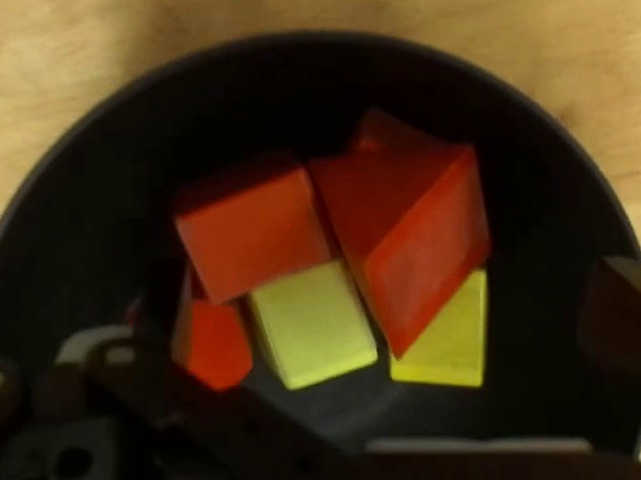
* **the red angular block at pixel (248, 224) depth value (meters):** 0.189
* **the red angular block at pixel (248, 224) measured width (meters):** 0.036
